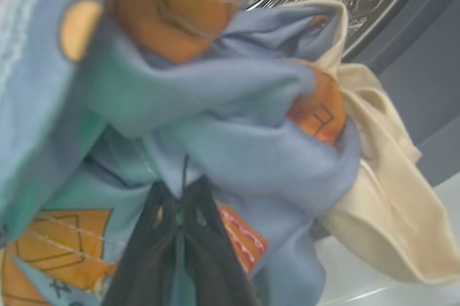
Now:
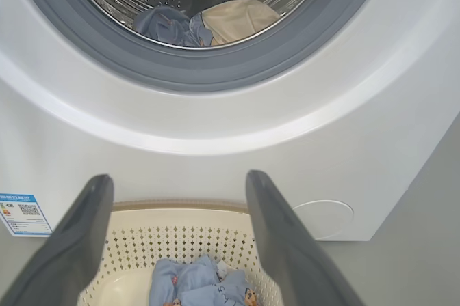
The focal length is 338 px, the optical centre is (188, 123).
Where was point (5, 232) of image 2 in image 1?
out of view
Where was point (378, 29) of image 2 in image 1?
out of view
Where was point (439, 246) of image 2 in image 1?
out of view
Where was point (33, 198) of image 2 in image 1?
out of view
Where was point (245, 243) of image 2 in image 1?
out of view
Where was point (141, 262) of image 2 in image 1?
out of view
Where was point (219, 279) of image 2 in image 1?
out of view
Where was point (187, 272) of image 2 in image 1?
out of view
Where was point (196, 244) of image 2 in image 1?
out of view
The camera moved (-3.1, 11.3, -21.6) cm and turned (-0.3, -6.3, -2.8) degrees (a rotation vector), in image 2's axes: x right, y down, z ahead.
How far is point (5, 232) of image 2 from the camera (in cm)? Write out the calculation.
Same point in image 1: out of view, so can't triangulate
Estimated depth ≈ 55.4 cm
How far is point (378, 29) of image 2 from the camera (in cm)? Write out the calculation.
Same point in image 1: out of view, so can't triangulate
Estimated depth ≈ 31.9 cm
